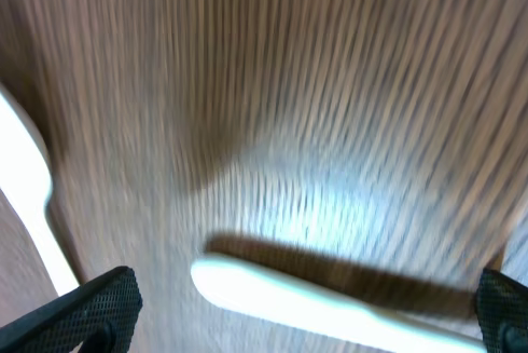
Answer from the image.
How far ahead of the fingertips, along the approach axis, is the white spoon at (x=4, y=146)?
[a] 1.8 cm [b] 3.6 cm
[b]

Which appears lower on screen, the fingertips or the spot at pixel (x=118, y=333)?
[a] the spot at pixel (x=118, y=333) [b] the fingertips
[a]

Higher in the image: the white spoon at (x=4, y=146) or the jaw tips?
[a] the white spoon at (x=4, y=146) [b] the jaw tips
[a]

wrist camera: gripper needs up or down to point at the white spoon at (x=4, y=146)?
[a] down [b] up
[b]

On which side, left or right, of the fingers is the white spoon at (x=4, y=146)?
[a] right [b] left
[b]

